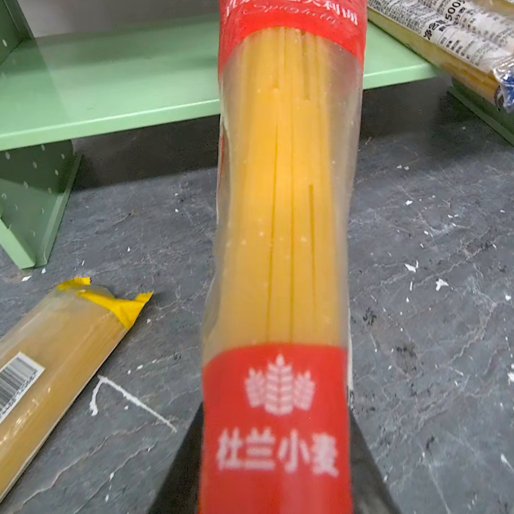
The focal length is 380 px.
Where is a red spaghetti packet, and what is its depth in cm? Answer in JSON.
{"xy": [276, 501], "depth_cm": 4.9}
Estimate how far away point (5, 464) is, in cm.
19.7
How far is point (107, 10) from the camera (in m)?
0.480
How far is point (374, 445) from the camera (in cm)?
21.6
